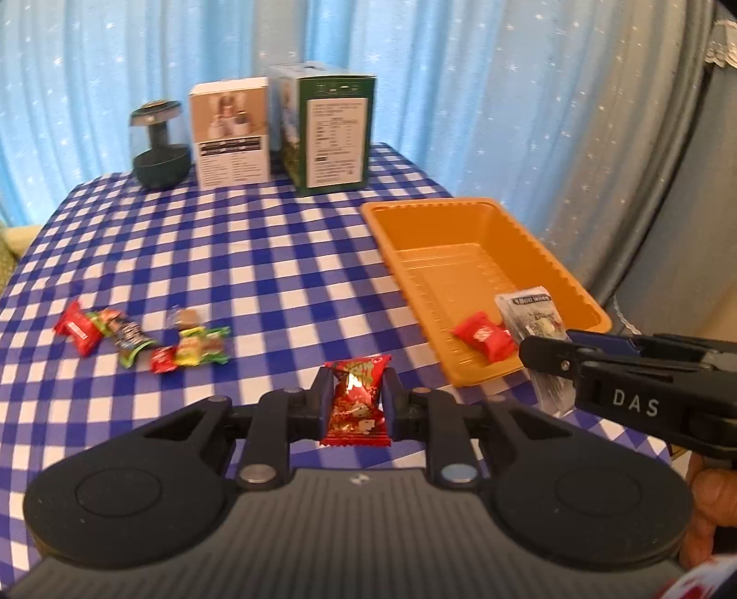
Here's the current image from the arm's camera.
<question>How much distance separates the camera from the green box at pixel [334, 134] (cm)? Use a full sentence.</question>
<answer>The green box at pixel [334, 134] lies at roughly 50.4 centimeters from the camera.</answer>
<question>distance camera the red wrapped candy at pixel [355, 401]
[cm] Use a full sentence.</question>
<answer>In camera coordinates, the red wrapped candy at pixel [355, 401] has a depth of 13.7 centimeters.</answer>
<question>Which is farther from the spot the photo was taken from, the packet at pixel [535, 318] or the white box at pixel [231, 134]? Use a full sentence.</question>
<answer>Measured from the camera, the farther of the packet at pixel [535, 318] and the white box at pixel [231, 134] is the white box.</answer>
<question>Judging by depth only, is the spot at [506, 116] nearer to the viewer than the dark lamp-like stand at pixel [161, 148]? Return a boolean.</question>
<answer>false</answer>
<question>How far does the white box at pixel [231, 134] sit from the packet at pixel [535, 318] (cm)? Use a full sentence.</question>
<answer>The vector from the packet at pixel [535, 318] to the white box at pixel [231, 134] has a length of 54.5 centimeters.</answer>
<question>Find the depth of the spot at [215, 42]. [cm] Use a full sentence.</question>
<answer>Along the camera's viewing axis, the spot at [215, 42] is 64.3 centimeters out.</answer>
